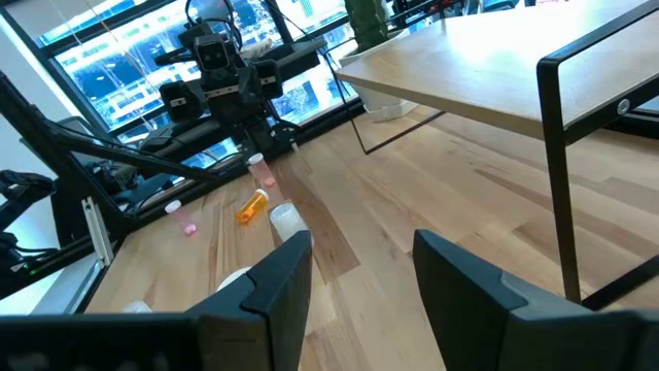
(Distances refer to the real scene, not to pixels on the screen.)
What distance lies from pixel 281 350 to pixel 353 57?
2.033ft

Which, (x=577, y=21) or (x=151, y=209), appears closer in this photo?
(x=577, y=21)

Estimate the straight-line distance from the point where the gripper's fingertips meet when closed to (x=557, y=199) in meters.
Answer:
0.13

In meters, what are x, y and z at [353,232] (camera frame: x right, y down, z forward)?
(0.021, 0.057, 0.406)

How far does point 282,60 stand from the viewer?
3.422ft

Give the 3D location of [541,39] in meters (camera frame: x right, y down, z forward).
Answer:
(0.165, -0.117, 0.267)

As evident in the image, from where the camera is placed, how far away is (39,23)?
9.130 feet

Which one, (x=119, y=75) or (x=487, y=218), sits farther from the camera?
(x=119, y=75)

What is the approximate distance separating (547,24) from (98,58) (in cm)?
372.2

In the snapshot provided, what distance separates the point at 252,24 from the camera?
3.00m

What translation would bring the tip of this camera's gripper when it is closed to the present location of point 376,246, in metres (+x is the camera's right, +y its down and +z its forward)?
(0.034, 0.049, 0.259)

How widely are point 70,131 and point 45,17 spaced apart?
3.17m

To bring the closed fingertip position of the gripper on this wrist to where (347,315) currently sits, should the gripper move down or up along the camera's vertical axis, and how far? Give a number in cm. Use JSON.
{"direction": "down", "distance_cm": 10.1}

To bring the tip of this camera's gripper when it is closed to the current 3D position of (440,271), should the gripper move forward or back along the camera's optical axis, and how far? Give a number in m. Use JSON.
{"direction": "back", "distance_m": 0.024}

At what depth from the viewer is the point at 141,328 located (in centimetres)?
3.5

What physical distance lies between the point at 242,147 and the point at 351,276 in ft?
1.65

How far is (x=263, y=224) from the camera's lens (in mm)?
512

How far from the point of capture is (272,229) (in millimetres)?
488

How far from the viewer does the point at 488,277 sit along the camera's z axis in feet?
0.23

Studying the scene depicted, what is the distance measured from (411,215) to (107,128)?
12.154 ft

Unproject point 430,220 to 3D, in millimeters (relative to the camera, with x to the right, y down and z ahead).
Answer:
(105, 38, 369)

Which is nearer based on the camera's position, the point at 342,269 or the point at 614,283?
the point at 614,283

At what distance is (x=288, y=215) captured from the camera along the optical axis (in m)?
0.38

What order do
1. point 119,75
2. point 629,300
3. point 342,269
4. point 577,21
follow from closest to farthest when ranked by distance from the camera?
point 629,300
point 577,21
point 342,269
point 119,75

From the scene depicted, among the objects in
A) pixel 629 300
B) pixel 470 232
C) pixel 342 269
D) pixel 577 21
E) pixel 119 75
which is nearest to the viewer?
pixel 629 300

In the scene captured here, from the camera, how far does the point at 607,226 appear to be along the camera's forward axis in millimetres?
277
